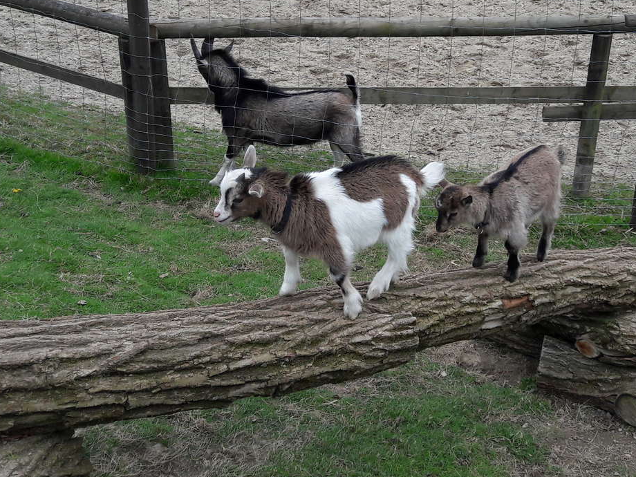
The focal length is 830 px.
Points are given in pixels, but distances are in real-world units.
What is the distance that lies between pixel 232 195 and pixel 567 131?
5.58 metres

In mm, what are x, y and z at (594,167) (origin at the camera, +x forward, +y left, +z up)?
(8399, -2856, 731)

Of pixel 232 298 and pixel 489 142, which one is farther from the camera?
pixel 489 142

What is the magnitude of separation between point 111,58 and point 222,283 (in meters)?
5.17

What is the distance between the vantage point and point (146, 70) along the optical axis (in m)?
7.76

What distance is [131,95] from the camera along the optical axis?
789cm

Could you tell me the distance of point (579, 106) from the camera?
296 inches

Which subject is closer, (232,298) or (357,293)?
(357,293)

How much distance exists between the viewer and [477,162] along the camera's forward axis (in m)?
8.35

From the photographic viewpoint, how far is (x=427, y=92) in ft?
25.1

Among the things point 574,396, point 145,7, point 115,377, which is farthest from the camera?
point 145,7

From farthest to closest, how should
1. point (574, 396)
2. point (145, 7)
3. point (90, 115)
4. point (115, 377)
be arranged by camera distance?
1. point (90, 115)
2. point (145, 7)
3. point (574, 396)
4. point (115, 377)

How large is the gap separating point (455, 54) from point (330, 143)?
356cm

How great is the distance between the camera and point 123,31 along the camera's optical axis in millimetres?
7680

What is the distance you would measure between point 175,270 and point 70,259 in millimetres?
829

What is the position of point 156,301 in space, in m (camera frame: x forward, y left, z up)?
(6.27, 1.19, -0.47)

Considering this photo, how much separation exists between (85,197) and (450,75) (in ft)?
15.3

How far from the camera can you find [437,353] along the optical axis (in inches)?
239

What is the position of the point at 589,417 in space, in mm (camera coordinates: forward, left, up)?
(5455, -1796, -1183)

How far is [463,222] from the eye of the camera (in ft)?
17.4

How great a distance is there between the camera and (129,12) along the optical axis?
7.63 m

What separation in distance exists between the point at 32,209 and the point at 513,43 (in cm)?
658
